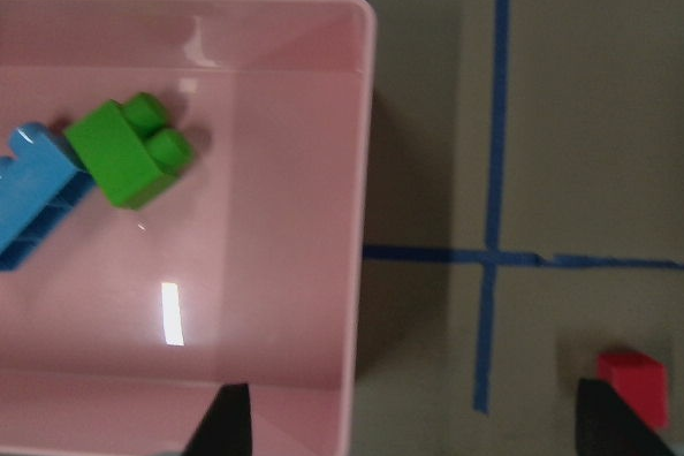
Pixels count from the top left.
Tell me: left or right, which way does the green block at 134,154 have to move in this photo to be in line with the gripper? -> right
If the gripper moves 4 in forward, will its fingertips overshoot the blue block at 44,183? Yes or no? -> no
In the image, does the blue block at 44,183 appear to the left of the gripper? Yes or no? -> yes
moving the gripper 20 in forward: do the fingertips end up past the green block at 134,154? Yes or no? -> yes
